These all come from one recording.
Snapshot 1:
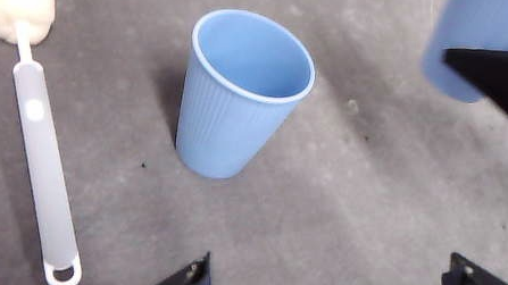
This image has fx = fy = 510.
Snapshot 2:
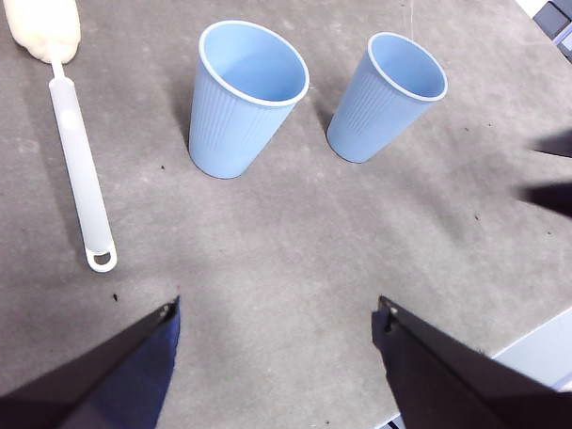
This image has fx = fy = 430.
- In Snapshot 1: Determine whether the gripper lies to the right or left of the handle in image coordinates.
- right
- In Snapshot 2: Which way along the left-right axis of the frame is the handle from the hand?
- left
